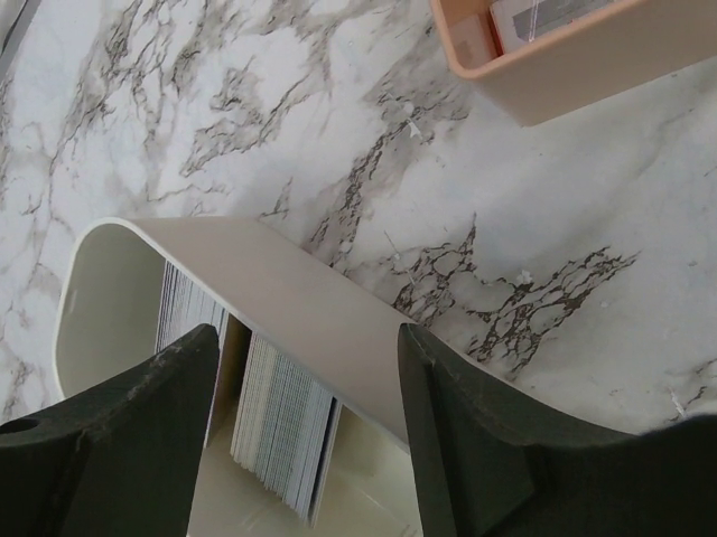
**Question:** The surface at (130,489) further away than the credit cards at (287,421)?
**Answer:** No

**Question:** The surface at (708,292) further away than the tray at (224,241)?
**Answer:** No

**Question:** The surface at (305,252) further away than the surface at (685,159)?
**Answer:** Yes

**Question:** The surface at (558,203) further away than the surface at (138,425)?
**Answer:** Yes

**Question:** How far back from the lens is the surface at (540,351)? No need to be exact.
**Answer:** About 0.19 m

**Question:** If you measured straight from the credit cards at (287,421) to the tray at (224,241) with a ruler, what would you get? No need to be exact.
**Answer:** About 0.08 m

